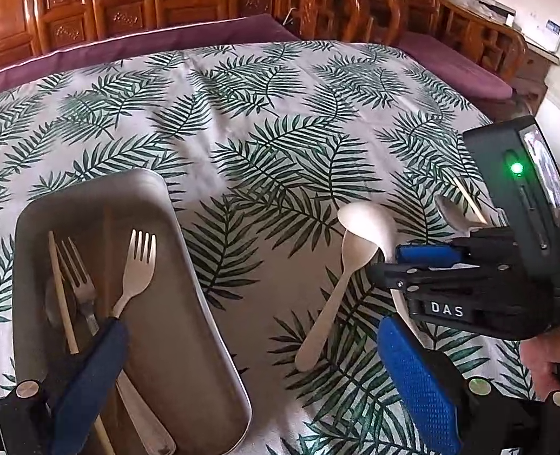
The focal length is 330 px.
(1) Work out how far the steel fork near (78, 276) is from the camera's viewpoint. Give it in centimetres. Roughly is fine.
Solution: 22 cm
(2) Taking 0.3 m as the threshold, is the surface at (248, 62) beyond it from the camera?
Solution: yes
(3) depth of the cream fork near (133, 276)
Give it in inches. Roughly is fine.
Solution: 9 in
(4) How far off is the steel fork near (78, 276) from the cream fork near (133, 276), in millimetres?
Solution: 45 mm
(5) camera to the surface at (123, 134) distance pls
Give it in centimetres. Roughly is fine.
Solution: 35 cm
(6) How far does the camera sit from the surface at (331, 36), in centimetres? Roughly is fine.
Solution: 81 cm
